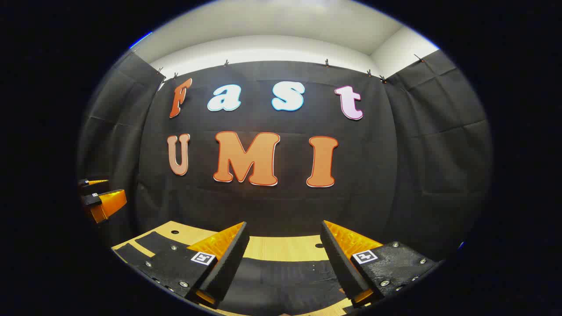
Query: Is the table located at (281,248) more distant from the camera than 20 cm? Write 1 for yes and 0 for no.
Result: 1
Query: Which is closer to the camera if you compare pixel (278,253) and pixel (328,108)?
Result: pixel (278,253)
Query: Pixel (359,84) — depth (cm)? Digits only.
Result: 80.9
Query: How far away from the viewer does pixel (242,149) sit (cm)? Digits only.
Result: 72.9
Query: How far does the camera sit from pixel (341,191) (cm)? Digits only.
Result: 75.4
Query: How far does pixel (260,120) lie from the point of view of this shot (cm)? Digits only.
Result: 75.0
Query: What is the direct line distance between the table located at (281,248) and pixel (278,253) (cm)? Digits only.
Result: 4.7
